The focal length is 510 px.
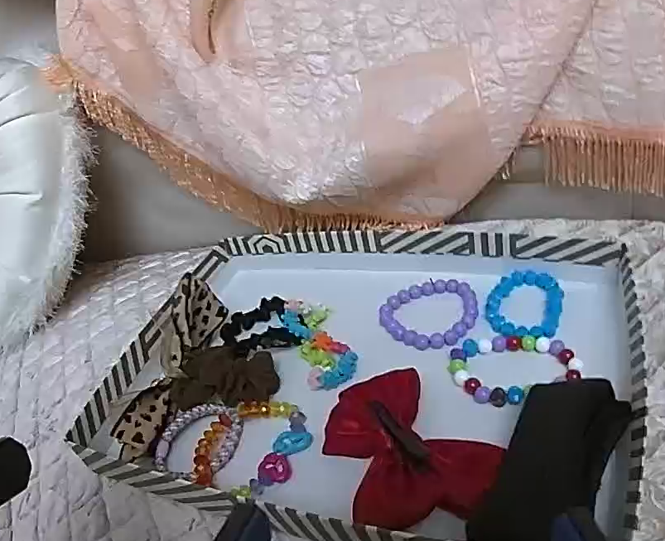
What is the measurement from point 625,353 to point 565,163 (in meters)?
0.185

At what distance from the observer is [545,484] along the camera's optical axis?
177 millimetres

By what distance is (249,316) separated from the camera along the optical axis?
0.383 m

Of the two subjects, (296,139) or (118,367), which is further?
(296,139)

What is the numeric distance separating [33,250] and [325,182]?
1.055 feet

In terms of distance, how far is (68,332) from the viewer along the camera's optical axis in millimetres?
495

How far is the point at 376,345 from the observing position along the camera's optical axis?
1.085 feet

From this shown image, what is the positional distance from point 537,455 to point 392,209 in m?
0.282

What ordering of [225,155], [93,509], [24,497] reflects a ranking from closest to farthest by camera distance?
[93,509]
[24,497]
[225,155]

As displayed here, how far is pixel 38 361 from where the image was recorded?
46.6 centimetres

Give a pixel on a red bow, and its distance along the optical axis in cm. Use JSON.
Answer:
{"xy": [410, 449], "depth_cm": 22.9}

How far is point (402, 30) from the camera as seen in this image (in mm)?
391

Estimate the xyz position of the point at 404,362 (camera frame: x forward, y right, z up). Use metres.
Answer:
(0.310, 0.045, -0.057)

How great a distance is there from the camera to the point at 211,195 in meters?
0.537

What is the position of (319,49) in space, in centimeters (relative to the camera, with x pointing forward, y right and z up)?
(42.9, -1.8, 20.1)

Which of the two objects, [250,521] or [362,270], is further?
[362,270]

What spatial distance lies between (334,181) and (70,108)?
333mm

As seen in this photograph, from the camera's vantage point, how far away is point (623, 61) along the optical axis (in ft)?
1.048
